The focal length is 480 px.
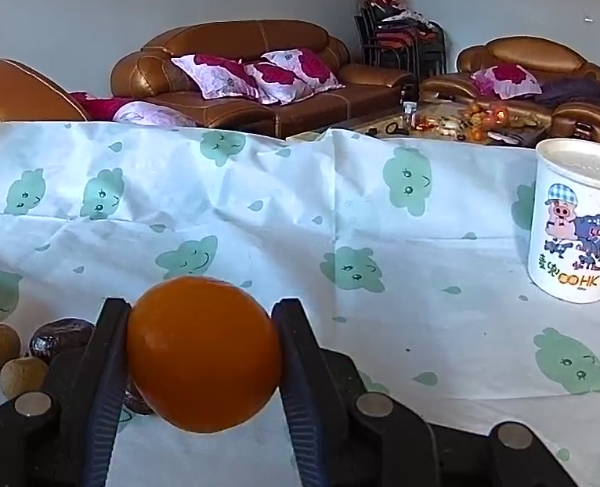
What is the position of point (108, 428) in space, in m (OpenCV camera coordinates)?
(-0.035, 0.037, 0.083)

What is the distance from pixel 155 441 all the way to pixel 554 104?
352.6 cm

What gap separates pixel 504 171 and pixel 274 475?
1.115 feet

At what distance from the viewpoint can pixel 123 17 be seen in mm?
2541

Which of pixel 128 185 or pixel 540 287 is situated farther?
pixel 128 185

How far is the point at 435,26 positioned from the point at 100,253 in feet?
14.183

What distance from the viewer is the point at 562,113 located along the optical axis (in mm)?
2819

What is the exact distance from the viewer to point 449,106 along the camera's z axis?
7.823ft

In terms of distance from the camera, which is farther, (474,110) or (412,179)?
(474,110)

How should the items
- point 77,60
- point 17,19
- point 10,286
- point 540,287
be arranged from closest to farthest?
point 10,286 < point 540,287 < point 17,19 < point 77,60

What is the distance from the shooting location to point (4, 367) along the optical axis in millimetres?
207

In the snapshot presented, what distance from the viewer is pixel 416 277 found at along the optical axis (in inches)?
13.51

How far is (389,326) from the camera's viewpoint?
291 mm

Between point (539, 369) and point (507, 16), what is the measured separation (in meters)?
4.295

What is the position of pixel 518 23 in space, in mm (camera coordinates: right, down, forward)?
(2009, -1806, 3598)

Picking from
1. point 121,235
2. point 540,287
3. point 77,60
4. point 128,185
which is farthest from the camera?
point 77,60

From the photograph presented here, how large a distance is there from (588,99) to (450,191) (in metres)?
3.378

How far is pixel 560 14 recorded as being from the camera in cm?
334.0

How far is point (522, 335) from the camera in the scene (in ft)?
0.928

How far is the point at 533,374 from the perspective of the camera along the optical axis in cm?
24.9

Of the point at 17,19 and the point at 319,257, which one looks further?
the point at 17,19

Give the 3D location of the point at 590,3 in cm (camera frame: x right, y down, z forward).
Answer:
(258.6, -185.1, 314.8)

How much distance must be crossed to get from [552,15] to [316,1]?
6.985ft
